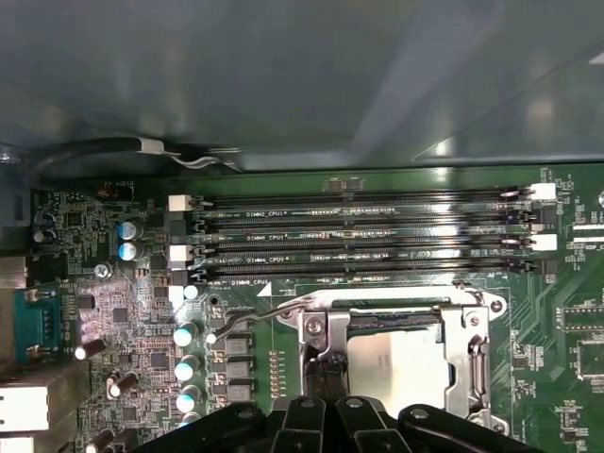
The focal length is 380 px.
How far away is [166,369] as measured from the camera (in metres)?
0.171

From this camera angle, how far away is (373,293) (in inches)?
6.63

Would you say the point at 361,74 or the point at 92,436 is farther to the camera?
the point at 92,436

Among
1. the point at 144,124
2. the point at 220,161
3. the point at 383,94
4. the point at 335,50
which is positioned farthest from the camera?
the point at 220,161

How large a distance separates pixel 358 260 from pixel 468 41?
0.116 metres

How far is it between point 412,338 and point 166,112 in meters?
0.131

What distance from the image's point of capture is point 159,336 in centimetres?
17.1

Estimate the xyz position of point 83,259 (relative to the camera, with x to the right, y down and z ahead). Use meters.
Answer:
(-0.100, 0.013, 0.171)

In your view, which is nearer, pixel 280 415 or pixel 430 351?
pixel 280 415

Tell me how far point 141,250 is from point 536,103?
156mm

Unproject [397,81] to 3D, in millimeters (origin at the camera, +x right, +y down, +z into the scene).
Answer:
(20, -31, 78)

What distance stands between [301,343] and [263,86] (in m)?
0.120

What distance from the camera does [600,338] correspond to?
0.556 feet

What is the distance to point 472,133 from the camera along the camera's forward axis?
11.8cm

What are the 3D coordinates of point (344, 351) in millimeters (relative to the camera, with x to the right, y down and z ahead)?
(19, 52, 162)

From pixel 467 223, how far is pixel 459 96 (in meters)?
0.094

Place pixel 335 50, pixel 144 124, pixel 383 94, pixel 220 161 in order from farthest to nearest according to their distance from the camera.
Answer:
pixel 220 161 → pixel 144 124 → pixel 383 94 → pixel 335 50

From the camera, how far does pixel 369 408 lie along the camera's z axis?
0.110m

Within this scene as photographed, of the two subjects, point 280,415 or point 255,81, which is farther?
point 280,415

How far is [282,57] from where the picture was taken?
6.7 centimetres

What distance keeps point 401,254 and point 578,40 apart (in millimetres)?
116

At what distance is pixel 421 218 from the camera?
0.167 m

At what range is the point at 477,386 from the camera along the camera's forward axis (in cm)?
16.4
